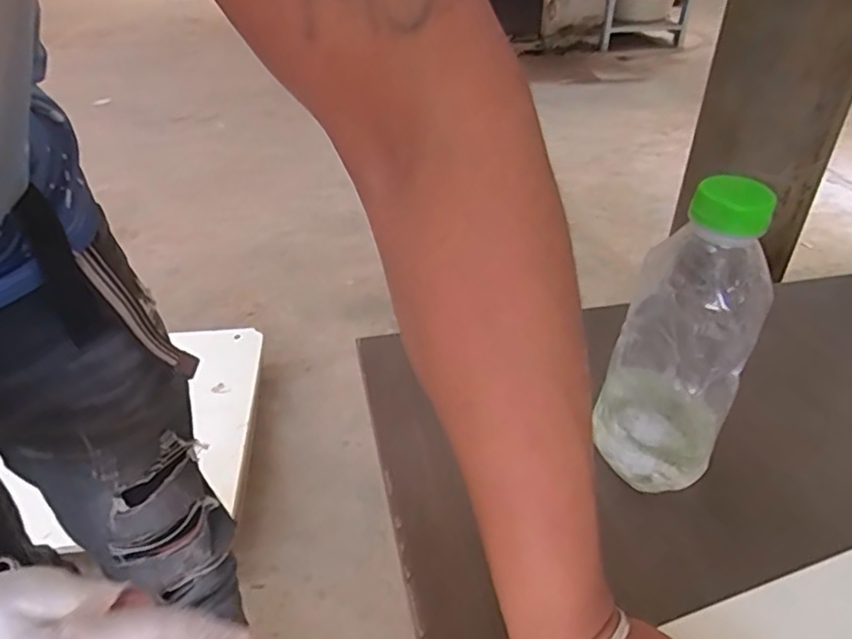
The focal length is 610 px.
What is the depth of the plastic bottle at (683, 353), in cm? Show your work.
Edges: (755, 178), (634, 489)
Real size ≈ 21.8 cm
Apparent size = √((755 − 634)² + (489 − 178)²) = 334 px
Distance from the camera = focal length × real size ÷ apparent size = 610 × 21.8 ÷ 334 = 39.8 cm
